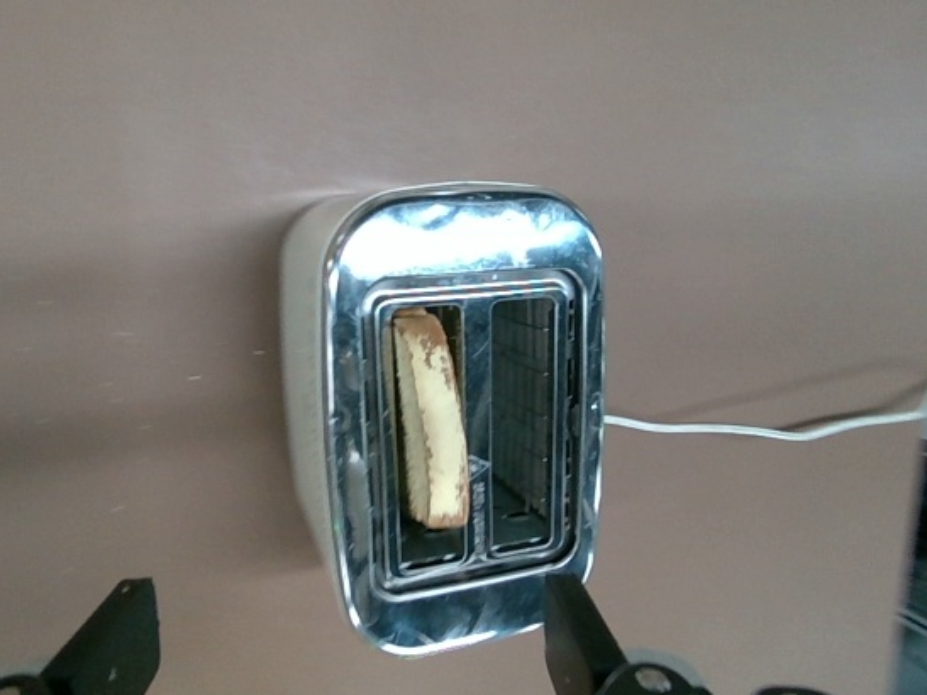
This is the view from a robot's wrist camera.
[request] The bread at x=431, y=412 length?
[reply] 0.104 m
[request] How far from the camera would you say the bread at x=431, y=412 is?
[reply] 0.300 m
